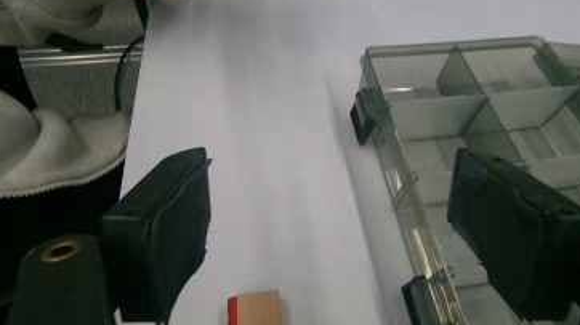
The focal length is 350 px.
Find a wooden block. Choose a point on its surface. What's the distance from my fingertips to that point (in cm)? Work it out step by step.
Where the fingertips would meet: at (328, 165), depth ≈ 11.2 cm
Wooden block: at (255, 317), depth ≈ 16.1 cm
Forward = object depth - fingertip depth = 16.1 - 11.2 = 4.9 cm
Right of the fingertips ≈ -3.0 cm
Down from the fingertips ≈ 7.4 cm
Total distance = √(forward² + right² + down²) = √(4.9² + (-3.0)² + 7.4²) = 9.4 cm
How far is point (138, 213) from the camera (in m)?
0.07
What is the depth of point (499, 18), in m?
0.32
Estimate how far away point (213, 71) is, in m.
0.27
